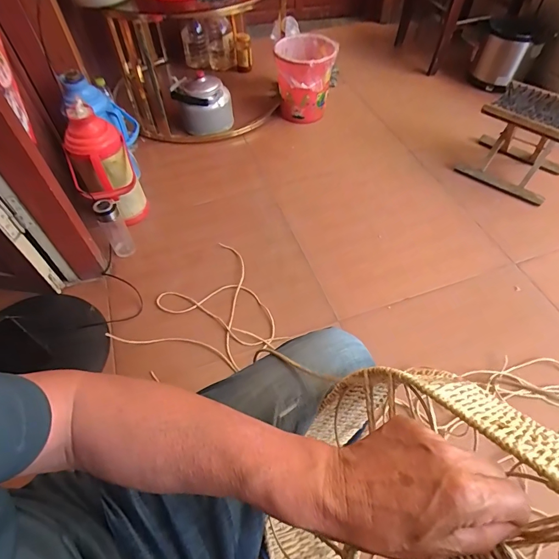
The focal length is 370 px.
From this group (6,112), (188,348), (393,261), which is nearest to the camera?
(6,112)

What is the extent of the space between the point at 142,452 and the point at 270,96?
5.615 ft

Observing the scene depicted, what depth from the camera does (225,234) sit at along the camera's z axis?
3.985 feet

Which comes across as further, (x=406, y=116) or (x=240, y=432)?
(x=406, y=116)

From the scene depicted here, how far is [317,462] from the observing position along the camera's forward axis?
0.275 metres

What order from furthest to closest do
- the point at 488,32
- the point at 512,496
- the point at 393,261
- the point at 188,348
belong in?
the point at 488,32 → the point at 393,261 → the point at 188,348 → the point at 512,496

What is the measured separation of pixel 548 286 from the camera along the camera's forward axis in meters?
1.070

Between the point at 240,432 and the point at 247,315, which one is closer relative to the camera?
the point at 240,432

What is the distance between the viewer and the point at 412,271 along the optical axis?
3.667 feet

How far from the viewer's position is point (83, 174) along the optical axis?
3.384ft

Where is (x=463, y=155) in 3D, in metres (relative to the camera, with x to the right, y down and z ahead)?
(0.712, -0.479, 1.425)

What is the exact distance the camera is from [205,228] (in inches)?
48.57

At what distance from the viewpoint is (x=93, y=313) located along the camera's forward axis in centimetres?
100.5

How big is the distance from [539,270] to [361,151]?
714 millimetres

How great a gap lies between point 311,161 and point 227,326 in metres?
0.720

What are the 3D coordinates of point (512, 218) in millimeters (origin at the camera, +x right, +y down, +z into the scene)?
(766, -200, 1214)

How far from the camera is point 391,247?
115.6cm

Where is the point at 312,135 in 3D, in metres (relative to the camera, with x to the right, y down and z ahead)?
(0.130, -0.564, 1.442)

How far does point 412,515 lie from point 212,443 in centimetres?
14.9

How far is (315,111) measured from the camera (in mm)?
1490

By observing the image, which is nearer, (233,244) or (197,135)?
(233,244)

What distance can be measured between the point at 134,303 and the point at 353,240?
0.683m

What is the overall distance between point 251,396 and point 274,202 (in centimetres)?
93.1
